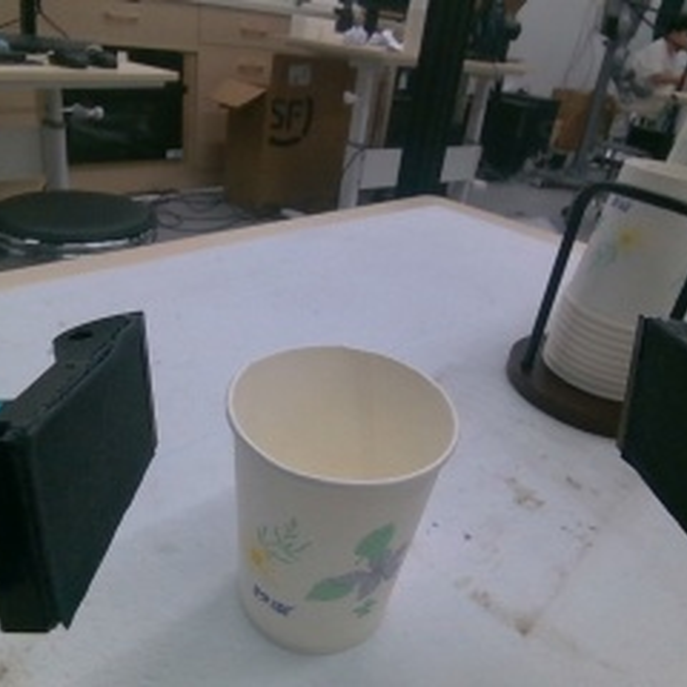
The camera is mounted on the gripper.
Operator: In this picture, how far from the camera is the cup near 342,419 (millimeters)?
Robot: 219 millimetres
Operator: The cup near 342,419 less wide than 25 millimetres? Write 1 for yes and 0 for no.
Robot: 0
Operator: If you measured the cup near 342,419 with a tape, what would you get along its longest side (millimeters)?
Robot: 99 millimetres
